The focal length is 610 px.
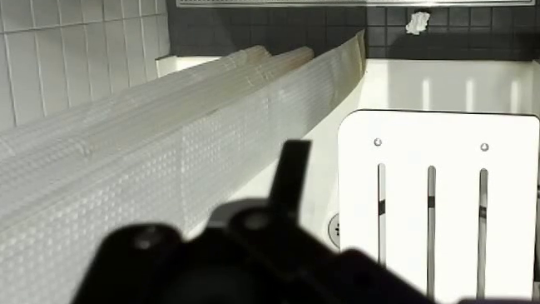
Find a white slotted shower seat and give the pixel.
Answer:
(408,204)

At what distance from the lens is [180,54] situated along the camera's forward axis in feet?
5.765

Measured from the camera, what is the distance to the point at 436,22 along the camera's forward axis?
1.463 meters

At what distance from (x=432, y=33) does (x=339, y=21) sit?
24.7 centimetres

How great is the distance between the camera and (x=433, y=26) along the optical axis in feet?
4.816

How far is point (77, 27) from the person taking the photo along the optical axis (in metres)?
1.402

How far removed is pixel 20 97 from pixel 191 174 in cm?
66.3

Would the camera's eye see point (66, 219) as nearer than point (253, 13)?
Yes

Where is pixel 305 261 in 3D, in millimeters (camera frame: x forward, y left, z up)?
(100, -6, -17)

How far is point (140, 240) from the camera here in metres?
0.111

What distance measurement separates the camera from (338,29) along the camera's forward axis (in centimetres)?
157.9

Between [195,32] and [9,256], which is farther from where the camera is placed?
[195,32]

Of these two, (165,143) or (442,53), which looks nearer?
(165,143)

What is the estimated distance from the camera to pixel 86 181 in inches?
22.90

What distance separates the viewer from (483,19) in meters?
1.420

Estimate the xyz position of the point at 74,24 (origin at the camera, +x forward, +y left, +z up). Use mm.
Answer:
(1390, 416, 279)

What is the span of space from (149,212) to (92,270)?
56.7 cm

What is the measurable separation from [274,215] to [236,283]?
0.014m
